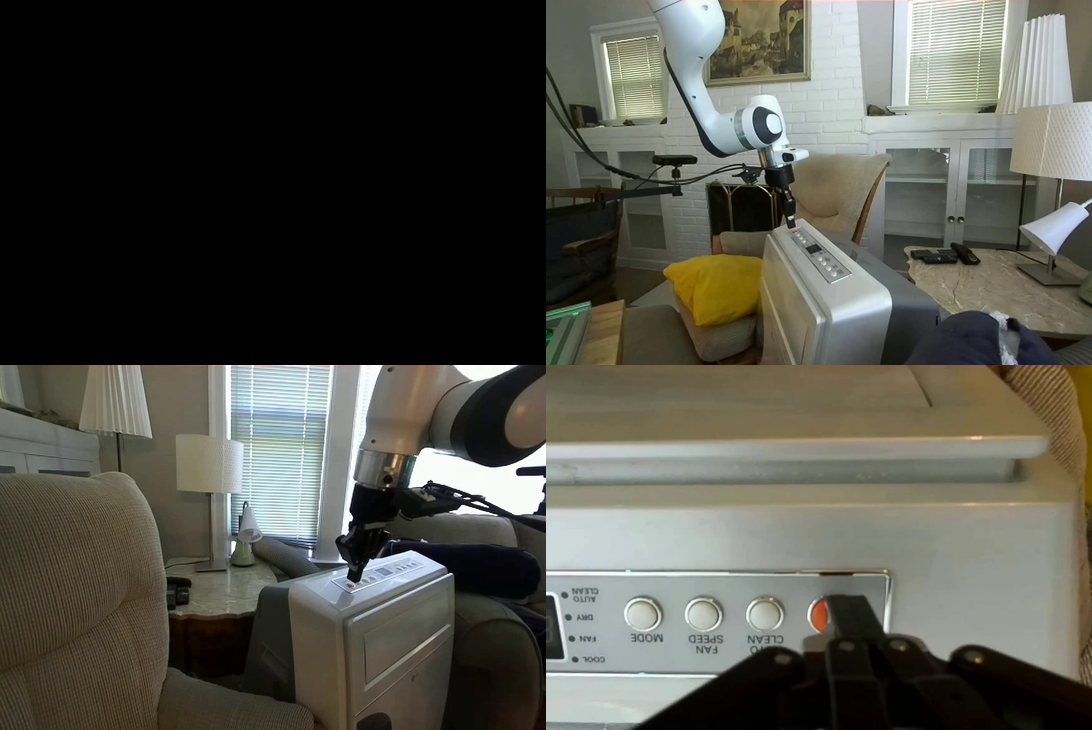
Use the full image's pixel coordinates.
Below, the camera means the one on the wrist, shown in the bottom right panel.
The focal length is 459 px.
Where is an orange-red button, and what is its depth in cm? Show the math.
Position in the image: (817, 616)
Edge pixels: (816, 600), (819, 632)
Span in pixels = √((819 − 816)² + (632 − 600)²) = 32 px
Actual span ≈ 1.4 cm
Depth = focal length × actual span / span in pixels = 459 × 1.4 / 32 = 20.1 cm
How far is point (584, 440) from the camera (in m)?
0.184
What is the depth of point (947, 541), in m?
0.180
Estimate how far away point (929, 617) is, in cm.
19.1
